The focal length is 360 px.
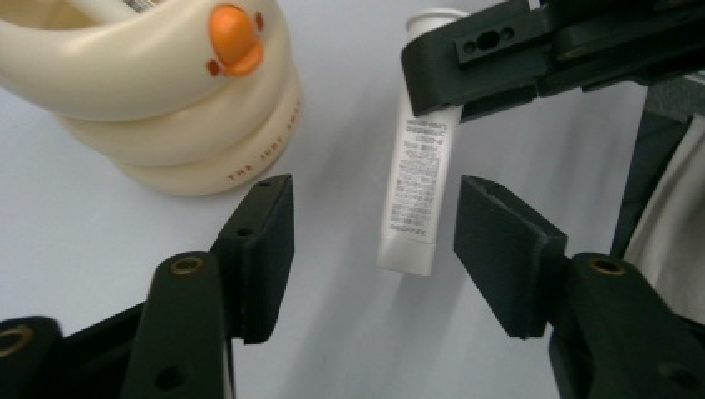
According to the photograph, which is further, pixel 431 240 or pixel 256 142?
pixel 256 142

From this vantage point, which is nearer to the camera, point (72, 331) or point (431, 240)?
point (431, 240)

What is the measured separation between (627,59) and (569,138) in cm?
9.3

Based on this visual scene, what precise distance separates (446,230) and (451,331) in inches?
1.85

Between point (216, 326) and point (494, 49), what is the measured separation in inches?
3.80

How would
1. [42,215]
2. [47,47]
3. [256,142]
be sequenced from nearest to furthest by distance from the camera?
1. [47,47]
2. [256,142]
3. [42,215]

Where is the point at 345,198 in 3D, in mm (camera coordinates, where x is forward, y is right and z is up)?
(182, -3, 0)

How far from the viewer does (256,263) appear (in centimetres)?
7.5

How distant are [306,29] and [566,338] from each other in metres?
0.213

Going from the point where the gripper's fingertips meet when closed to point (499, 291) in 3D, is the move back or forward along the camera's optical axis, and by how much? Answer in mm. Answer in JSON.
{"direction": "back", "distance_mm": 24}

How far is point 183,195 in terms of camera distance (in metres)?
0.172

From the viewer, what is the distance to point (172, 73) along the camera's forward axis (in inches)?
4.12

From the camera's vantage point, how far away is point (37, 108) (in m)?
0.204

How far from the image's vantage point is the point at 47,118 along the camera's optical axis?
0.659 feet

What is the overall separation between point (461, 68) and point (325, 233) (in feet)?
0.329

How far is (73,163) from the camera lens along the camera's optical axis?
0.191m

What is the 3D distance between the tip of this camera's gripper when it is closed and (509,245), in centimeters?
3.9

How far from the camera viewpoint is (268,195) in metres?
0.094

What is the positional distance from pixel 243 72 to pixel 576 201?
6.62 inches

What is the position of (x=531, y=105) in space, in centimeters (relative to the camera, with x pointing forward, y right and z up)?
(20.2, 10.2, 5.3)

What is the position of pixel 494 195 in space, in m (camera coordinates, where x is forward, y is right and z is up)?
(0.092, 0.037, 0.001)

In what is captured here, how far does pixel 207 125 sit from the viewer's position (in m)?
0.131

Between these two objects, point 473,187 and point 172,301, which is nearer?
point 172,301

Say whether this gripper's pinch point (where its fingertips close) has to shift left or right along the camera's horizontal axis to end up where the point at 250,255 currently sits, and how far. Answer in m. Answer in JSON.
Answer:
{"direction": "left", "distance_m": 0.031}

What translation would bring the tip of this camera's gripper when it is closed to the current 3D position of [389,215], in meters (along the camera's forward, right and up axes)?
(0.010, 0.003, 0.001)

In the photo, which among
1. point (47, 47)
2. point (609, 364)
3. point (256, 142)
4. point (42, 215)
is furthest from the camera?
point (42, 215)

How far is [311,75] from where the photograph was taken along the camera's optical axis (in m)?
0.210
